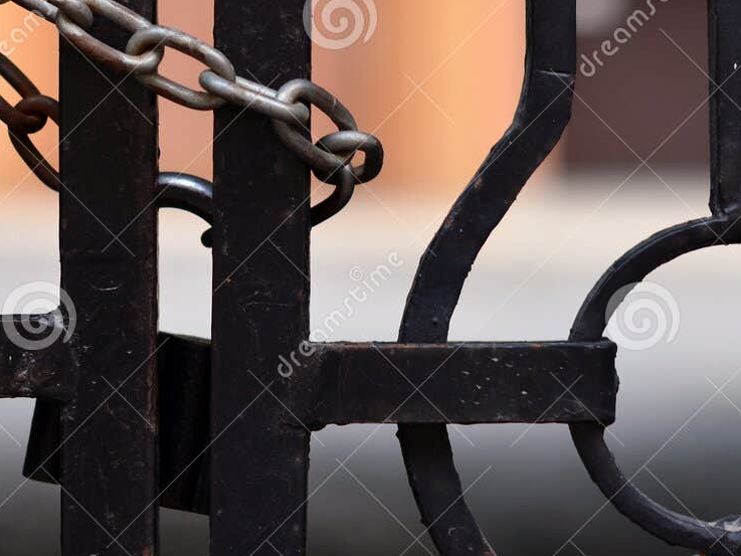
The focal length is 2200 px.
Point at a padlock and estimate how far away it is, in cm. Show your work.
Position in the image: (170, 421)
Edges: (23, 471), (211, 406)
Apparent span = √((211 − 23)² + (471 − 406)²) = 199 px
Actual span ≈ 6.7 cm
Distance from the camera = focal length × actual span ÷ apparent span = 2200 × 6.7 ÷ 199 = 74.1 cm
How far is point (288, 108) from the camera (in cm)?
69.3
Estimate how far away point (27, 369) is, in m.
0.73
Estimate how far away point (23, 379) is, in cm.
72.5
